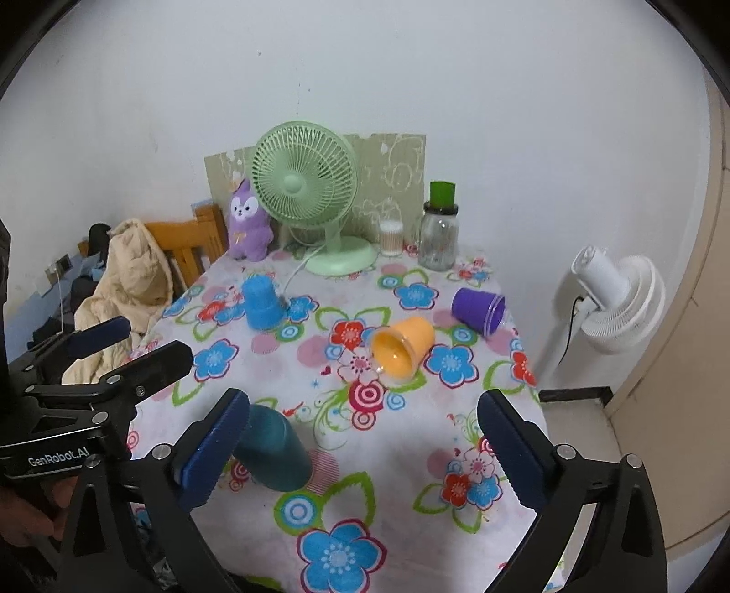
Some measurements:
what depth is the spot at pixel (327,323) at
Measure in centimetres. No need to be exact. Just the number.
47
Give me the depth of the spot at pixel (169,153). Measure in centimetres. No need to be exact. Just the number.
61
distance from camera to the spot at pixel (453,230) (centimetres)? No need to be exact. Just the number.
54
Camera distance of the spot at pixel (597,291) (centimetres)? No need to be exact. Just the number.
51
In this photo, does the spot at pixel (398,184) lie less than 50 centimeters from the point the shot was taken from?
No
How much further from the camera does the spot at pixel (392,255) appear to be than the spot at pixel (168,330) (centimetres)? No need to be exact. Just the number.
18
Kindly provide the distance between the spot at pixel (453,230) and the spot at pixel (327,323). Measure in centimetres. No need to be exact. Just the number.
32
